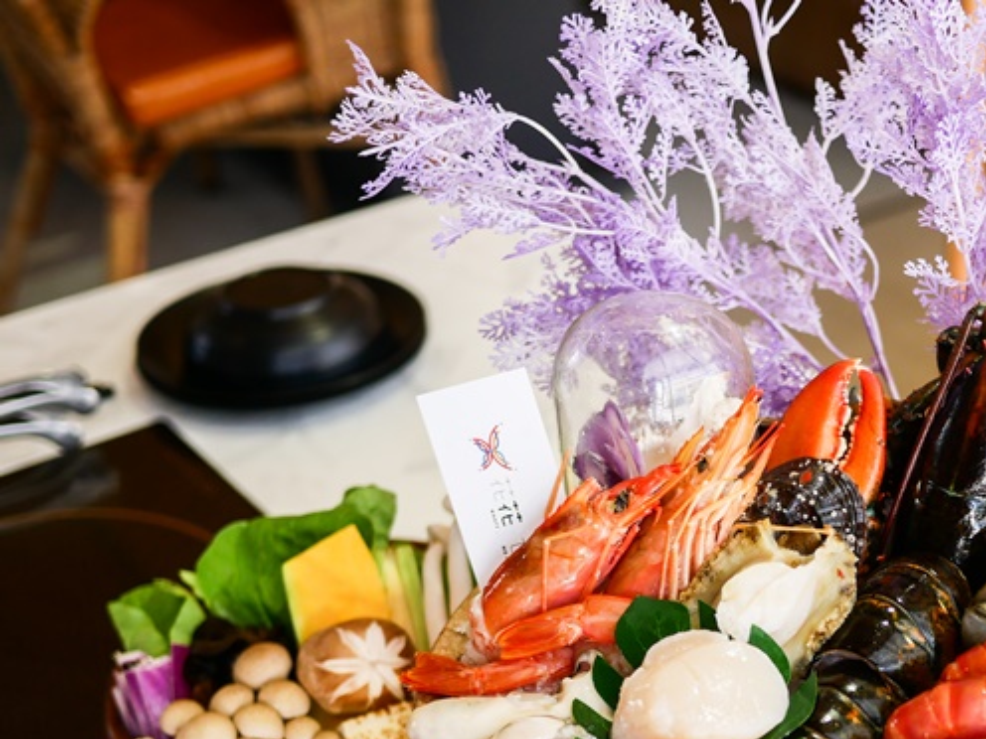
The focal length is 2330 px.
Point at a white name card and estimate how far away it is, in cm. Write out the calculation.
Position in the image: (492, 461)
Edge pixels: (482, 378), (503, 559)
Span in pixels = sqrt((503 - 482)^2 + (559 - 378)^2) = 182 px
Real span: about 7.8 cm
Depth = focal length * real span / span in pixels = 2330 * 7.8 / 182 = 99.9 cm
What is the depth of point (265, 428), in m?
1.43
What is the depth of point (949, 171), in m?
1.02
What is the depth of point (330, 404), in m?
1.44
